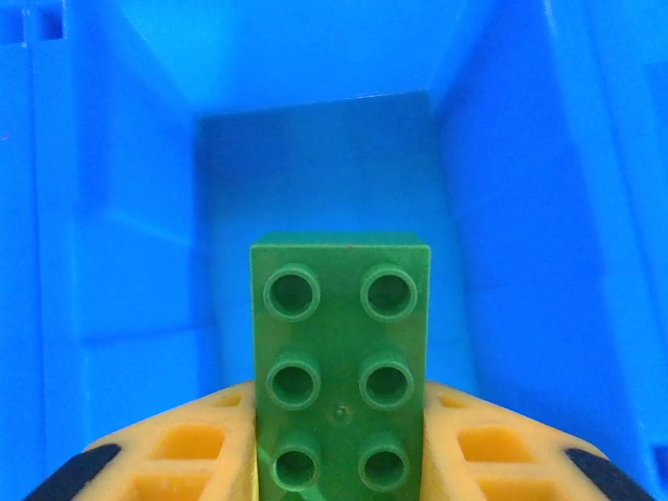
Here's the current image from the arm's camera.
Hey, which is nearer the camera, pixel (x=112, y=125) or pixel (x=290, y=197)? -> It looks like pixel (x=112, y=125) is nearer.
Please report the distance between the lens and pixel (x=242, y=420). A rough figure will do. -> Close to 0.07 metres.
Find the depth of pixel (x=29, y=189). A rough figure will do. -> Its depth is about 0.10 metres.
